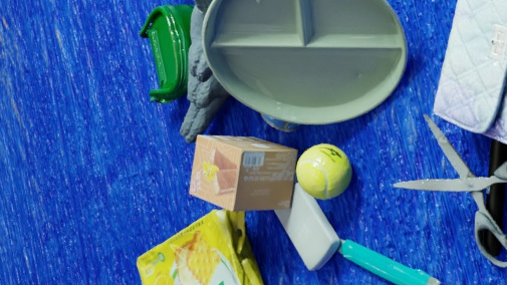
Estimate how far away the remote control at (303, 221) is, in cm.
115.7
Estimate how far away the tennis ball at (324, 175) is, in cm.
109.5
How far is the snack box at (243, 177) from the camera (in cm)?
115.1
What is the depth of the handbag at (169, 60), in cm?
130.8
